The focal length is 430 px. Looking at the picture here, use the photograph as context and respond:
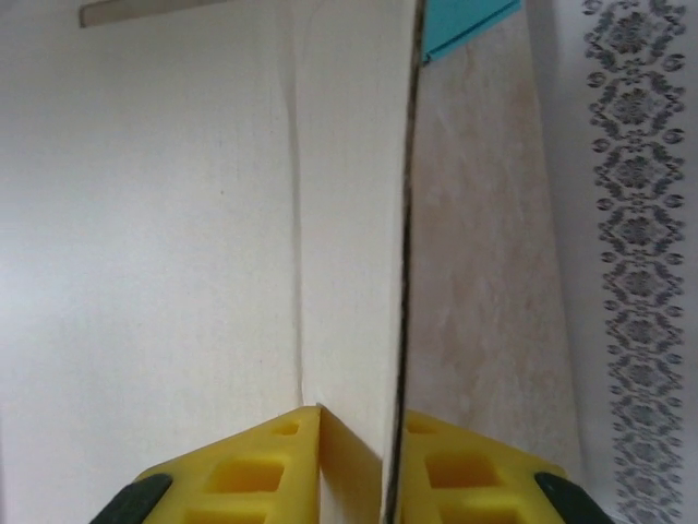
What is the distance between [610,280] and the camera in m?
0.458

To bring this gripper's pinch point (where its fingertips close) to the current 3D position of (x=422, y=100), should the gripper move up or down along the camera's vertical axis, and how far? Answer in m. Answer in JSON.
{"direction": "up", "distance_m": 0.139}

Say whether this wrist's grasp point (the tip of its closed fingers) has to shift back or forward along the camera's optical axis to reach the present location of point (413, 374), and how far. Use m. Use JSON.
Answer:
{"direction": "forward", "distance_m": 0.188}

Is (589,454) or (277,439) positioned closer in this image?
(277,439)

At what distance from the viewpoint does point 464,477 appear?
0.239 feet

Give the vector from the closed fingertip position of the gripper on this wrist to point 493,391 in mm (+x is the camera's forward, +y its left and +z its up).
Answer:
(272, -123, -71)

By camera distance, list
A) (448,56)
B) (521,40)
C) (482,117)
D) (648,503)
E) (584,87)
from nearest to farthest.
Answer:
1. (448,56)
2. (482,117)
3. (521,40)
4. (584,87)
5. (648,503)

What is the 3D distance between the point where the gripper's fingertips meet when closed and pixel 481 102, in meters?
0.295

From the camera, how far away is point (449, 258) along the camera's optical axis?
0.992 feet

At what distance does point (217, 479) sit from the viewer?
0.067 meters

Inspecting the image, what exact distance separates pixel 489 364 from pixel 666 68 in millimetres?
284

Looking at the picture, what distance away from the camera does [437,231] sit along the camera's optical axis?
29.0 cm

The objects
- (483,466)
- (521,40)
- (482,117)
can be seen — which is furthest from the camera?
(521,40)

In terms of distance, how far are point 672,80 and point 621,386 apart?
0.340 meters

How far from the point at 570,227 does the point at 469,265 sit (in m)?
0.202

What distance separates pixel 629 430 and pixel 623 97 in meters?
0.397

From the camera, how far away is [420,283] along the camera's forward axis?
0.279m

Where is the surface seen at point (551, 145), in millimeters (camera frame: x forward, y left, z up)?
(431, -204, 122)

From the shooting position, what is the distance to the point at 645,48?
35.2 centimetres

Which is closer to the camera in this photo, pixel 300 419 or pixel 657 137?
pixel 300 419

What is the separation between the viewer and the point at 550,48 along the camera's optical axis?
15.46 inches

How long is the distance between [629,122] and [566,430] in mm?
356

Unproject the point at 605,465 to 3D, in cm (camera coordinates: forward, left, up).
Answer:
(57.2, -34.6, -26.8)

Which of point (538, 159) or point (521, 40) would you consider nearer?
point (521, 40)

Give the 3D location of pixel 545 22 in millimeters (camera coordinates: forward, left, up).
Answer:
(386, -179, 222)

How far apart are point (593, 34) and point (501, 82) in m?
0.109

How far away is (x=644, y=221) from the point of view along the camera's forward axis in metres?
0.411
